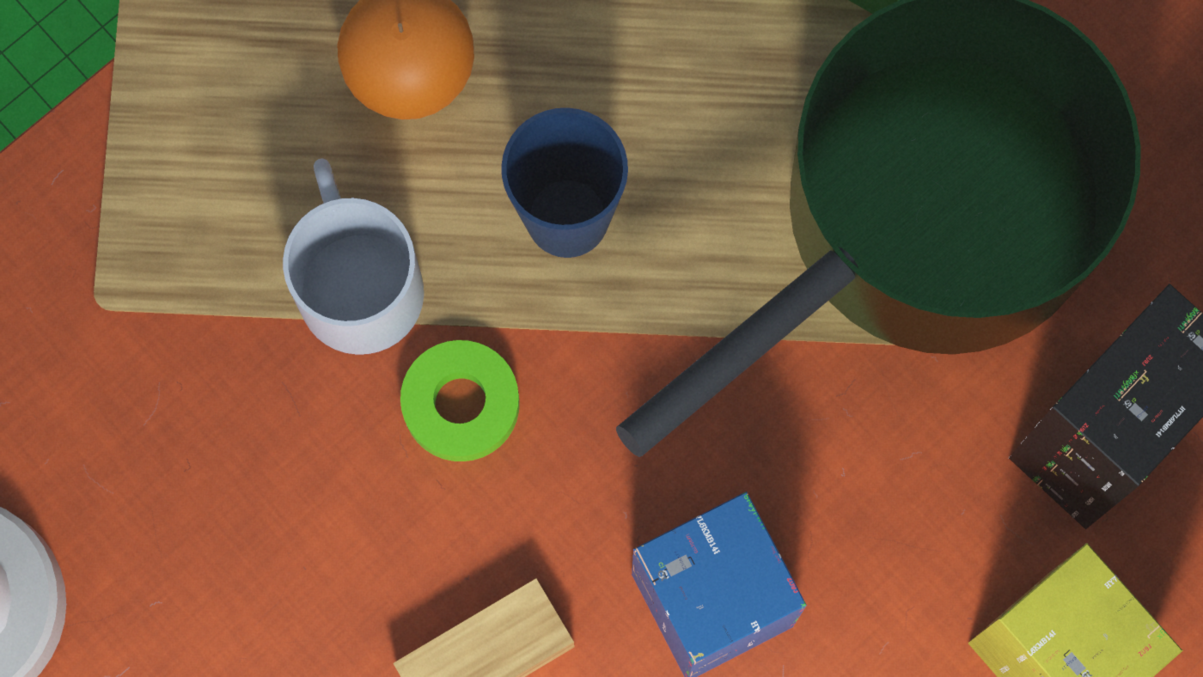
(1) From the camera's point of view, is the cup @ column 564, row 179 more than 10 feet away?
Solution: No
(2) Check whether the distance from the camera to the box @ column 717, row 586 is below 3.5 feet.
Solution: No
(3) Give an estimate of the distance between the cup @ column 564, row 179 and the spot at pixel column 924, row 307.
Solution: 0.8 feet
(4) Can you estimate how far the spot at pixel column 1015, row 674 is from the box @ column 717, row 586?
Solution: 0.6 feet
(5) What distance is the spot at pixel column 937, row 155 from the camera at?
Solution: 5.5 feet
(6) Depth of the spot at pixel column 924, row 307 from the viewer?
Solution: 5.0 feet
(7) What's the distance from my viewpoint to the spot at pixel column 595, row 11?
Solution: 5.6 feet
